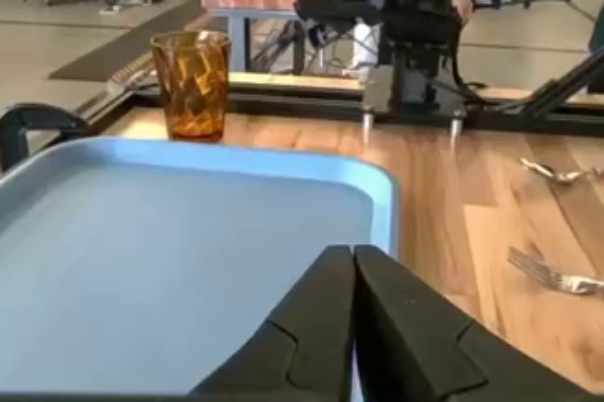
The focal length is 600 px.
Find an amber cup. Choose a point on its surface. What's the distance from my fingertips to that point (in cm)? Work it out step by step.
Where the fingertips would meet: pixel (358, 275), depth ≈ 11.0 cm
Amber cup: pixel (189, 52), depth ≈ 67.0 cm
Ahead = object depth − fingertip depth = 67.0 − 11.0 = 56.0 cm
Right of the fingertips ≈ -13.6 cm
Down from the fingertips ≈ -15.0 cm
Distance = √(ahead² + right² + down²) = √(56.0² + (-13.6)² + (-15.0)²) = 59.5 cm
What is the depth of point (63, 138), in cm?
65.6
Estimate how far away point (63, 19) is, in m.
5.182
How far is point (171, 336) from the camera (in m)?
0.387
